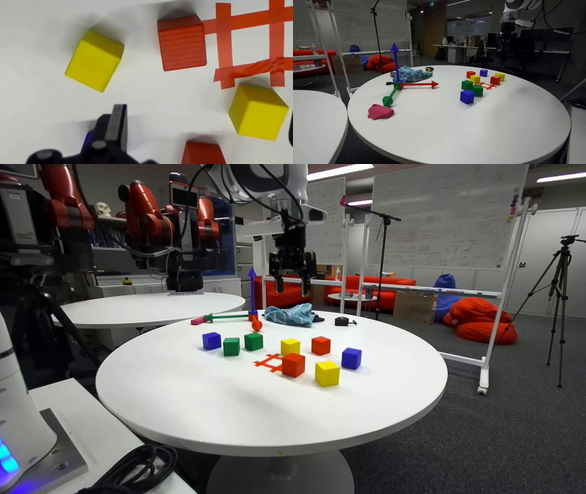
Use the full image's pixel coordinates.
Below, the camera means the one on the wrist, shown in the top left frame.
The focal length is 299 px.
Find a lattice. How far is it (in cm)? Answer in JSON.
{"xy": [225, 40], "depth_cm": 37.6}
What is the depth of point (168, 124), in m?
0.42
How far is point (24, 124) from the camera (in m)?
0.42
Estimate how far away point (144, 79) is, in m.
0.40
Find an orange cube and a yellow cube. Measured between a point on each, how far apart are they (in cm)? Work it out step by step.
Orange cube: pixel (184, 48), depth ≈ 32.6 cm
Yellow cube: pixel (94, 62), depth ≈ 33.5 cm
Gap across the image ≈ 10.0 cm
Depth gap = 33.5 − 32.6 = 0.9 cm
Total distance = √(gap across the image² + depth gap²) = √(10.0² + 0.9²) = 10.0 cm
